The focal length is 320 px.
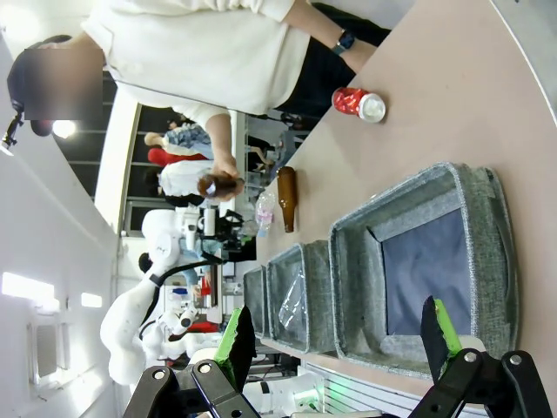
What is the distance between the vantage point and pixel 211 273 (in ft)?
7.791

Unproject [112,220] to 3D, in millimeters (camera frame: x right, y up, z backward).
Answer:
(-3001, -40, -5407)

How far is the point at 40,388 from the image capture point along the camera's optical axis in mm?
1984

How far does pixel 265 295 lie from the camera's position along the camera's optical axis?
2.808 ft

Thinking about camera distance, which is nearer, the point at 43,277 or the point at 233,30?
the point at 233,30

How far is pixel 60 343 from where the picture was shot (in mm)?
2658

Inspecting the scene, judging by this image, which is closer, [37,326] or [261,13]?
[261,13]

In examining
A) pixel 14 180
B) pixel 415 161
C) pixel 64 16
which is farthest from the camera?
pixel 64 16

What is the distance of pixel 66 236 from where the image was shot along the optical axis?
3.094m

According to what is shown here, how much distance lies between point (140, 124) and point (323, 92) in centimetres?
617.6

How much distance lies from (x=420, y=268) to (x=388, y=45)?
1.253 ft

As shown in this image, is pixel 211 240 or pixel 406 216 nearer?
pixel 406 216

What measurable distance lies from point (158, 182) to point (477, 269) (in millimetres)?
4176

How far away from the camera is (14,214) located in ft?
6.273

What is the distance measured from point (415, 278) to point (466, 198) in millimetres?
182

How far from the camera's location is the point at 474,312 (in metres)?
0.232

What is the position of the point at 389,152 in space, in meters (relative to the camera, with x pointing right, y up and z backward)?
(0.188, 0.107, -0.489)

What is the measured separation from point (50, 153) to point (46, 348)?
189.0cm

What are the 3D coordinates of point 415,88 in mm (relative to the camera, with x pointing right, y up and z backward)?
(213, 196, -419)

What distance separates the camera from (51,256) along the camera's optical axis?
267.7 cm

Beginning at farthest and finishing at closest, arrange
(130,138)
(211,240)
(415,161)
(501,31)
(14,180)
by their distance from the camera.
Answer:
(130,138)
(14,180)
(211,240)
(415,161)
(501,31)

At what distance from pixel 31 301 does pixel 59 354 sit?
818 mm

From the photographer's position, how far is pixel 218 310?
236.4 cm
